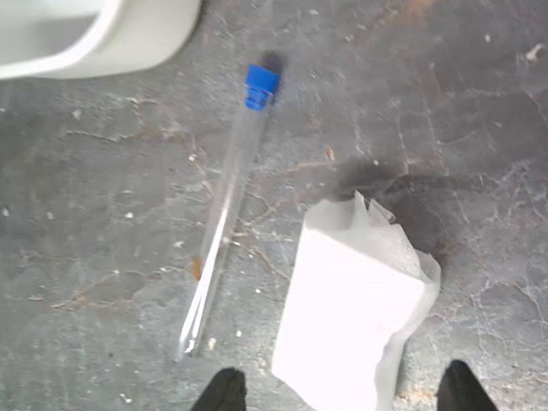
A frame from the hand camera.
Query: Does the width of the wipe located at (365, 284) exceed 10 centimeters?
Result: no
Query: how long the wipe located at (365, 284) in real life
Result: Physically, the wipe located at (365, 284) is about 8.3 centimeters in length.
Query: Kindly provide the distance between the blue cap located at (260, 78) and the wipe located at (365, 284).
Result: The estimated distance from the wipe located at (365, 284) to the blue cap located at (260, 78) is 10.9 centimeters.
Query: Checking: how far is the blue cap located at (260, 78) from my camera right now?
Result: The blue cap located at (260, 78) appears at a camera distance of 22.2 centimeters.
